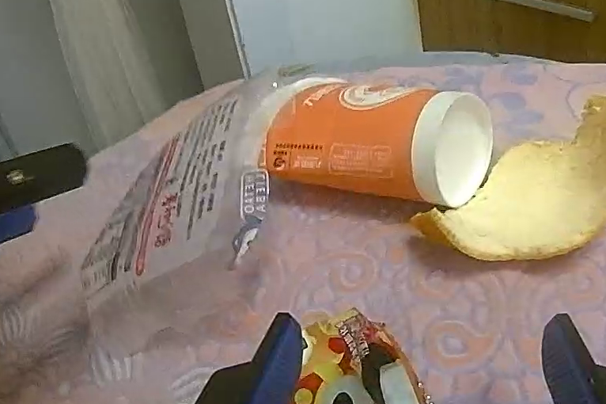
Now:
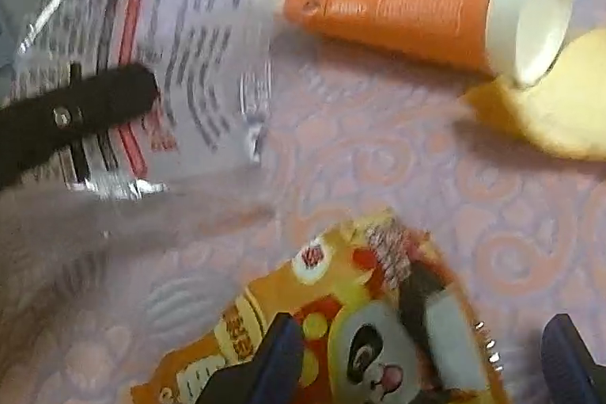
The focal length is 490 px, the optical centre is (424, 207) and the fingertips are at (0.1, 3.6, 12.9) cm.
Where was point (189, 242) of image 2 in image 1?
[202, 339]
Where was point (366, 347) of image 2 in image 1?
out of view
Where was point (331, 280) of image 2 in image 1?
[313, 363]
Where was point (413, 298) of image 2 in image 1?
[372, 369]
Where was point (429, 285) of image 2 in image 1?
[383, 359]
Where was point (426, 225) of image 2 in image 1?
[385, 319]
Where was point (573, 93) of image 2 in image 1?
[502, 204]
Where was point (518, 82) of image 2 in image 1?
[448, 207]
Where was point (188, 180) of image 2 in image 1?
[197, 279]
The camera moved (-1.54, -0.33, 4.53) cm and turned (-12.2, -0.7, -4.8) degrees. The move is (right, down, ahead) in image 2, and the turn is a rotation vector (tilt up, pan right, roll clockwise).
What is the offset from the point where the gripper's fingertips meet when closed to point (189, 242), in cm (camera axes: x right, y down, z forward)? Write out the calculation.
Match in image 1: (202, 339)
Lens distortion: too large to triangulate
Depth: about 15.9 cm
Right of the camera: about -8.3 cm
Down from the camera: about 1.2 cm
From the fingertips = (right, down, depth) - fingertips = (-8.3, 1.2, 15.9) - (0.1, 3.6, 12.9) = (-8.4, -2.4, 3.0) cm
Between the fingers? no
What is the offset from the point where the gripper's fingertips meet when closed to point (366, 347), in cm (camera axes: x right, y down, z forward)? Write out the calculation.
Match in image 1: out of view, so can't triangulate
Depth: about 11.0 cm
Right of the camera = (x - centre x) * depth / focal length = (366 - 424) * 11.0 / 490 = -1.3 cm
Down from the camera = (y - centre y) * depth / focal length = (347 - 207) * 11.0 / 490 = 3.1 cm
From the fingertips = (right, down, depth) - fingertips = (-1.3, 3.1, 11.0) - (0.1, 3.6, 12.9) = (-1.4, -0.5, -1.9) cm
Between the fingers? yes
